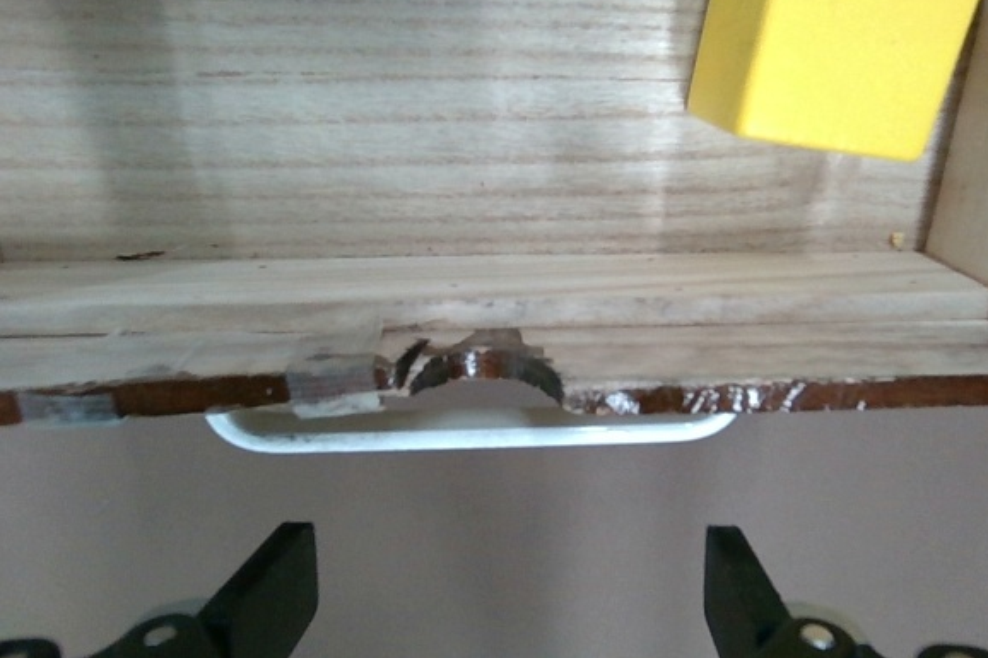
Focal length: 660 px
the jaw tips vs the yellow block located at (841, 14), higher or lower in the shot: lower
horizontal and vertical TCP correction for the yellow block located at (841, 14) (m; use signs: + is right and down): 0.076, -0.131
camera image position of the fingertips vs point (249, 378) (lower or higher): lower
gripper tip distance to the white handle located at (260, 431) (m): 0.113
